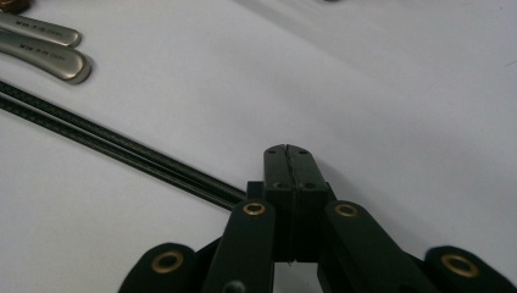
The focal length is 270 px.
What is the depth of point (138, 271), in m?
0.053
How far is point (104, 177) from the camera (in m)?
0.115
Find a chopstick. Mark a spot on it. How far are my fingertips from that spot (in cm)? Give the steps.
Where the fingertips would meet: at (279, 162), depth ≈ 11.2 cm
Chopstick: at (56, 119), depth ≈ 13.0 cm
Forward = object depth − fingertip depth = 13.0 − 11.2 = 1.8 cm
Right of the fingertips ≈ -10.8 cm
Down from the fingertips ≈ -2.0 cm
Total distance = √(forward² + right² + down²) = √(1.8² + (-10.8)² + (-2.0)²) = 11.1 cm
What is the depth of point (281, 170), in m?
0.083
